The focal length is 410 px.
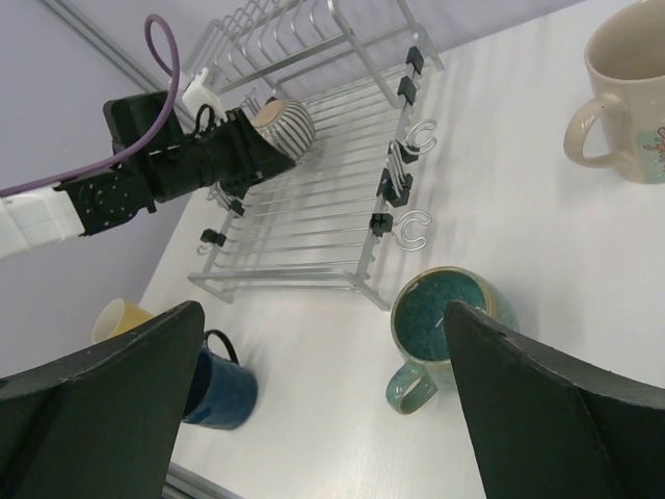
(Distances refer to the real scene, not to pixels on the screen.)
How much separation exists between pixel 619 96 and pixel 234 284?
22.05 inches

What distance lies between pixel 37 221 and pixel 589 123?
50.0 cm

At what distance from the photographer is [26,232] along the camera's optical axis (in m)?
0.387

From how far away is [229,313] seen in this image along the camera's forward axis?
658 mm

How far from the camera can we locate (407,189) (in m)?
0.498

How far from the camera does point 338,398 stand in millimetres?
466

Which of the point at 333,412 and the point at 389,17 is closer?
the point at 333,412

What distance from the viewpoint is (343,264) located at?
0.560 metres

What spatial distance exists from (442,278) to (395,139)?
226 mm

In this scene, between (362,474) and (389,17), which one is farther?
(389,17)

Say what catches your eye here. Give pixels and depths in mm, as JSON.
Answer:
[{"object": "small yellowish cup", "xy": [120, 316], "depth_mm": 668}, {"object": "teal-green cup", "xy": [421, 317], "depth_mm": 393}, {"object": "dark blue cup", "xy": [218, 385], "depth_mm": 481}]

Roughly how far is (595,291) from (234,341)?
18.61 inches

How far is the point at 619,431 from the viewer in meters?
0.060

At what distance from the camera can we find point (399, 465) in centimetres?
39.0

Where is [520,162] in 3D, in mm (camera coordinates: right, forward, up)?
(223, 481, 107)

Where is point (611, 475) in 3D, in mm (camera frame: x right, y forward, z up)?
(44, 64, -35)

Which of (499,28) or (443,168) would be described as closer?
(443,168)

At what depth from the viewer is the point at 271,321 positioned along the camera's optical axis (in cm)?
59.1
